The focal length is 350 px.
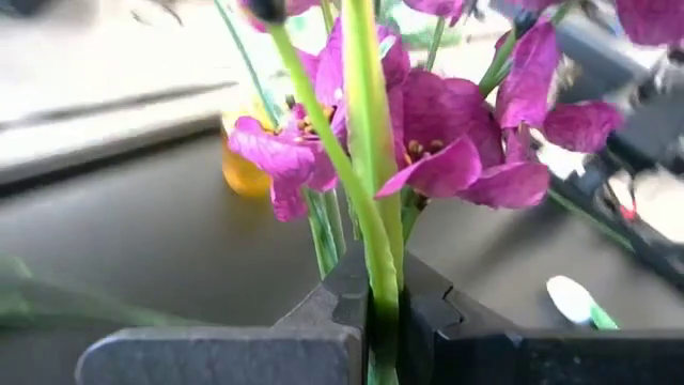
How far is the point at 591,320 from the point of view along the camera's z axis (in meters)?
0.409

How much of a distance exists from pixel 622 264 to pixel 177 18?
2.448m

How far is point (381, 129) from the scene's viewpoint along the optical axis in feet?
0.269

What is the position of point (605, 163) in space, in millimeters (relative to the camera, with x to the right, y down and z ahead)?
(412, -52, 541)

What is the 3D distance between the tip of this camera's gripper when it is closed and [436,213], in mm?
365

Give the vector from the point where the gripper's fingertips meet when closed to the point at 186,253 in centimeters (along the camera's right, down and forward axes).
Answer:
(-15.5, 3.4, 20.6)

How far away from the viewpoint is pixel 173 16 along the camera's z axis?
2099 mm

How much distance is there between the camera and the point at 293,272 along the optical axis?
0.337m

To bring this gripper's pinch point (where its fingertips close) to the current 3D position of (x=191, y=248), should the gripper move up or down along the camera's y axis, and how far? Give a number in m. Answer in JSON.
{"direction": "down", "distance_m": 0.030}

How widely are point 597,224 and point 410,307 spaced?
2.117 ft

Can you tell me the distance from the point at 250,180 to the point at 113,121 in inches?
55.93

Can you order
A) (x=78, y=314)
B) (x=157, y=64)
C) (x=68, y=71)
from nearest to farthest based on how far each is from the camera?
(x=78, y=314)
(x=68, y=71)
(x=157, y=64)

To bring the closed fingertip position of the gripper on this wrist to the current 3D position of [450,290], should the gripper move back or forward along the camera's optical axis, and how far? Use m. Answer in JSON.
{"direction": "back", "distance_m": 0.037}

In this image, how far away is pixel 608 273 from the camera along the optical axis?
1.623 feet

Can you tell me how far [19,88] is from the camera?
1.393 metres

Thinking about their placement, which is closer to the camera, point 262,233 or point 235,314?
point 235,314

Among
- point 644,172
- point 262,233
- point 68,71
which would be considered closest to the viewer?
point 262,233

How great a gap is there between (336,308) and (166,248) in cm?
29.6

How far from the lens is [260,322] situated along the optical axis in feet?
0.971

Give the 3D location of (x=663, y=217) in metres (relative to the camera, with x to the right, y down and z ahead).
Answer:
(0.558, 0.038, 0.600)

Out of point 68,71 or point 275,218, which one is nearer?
point 275,218

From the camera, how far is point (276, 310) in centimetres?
30.7

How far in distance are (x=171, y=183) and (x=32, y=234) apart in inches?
4.63

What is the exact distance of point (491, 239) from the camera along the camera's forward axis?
461 mm

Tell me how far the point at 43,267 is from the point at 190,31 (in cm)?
218.0

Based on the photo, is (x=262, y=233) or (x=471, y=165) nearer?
(x=471, y=165)

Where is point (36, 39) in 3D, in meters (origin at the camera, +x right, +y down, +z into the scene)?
(-1.438, -0.732, 1.602)
